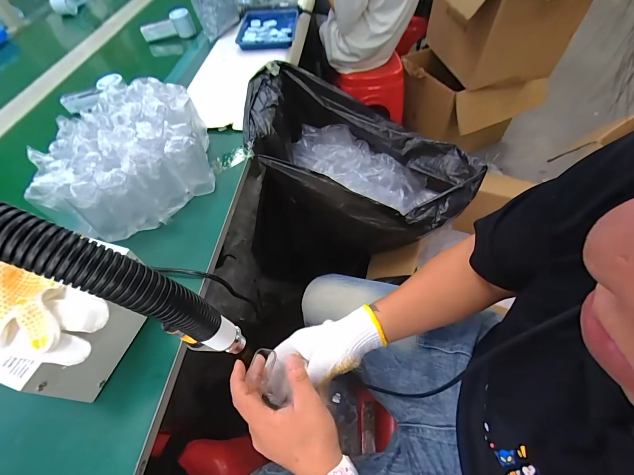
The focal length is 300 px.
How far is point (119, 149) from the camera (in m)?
0.475
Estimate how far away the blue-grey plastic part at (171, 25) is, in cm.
95.0
